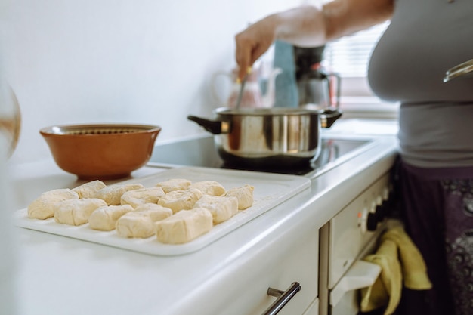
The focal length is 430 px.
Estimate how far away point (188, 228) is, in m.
0.395
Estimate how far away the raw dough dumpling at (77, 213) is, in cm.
45.5
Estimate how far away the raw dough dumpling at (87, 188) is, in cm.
53.4
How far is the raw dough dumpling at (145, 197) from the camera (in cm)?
49.5
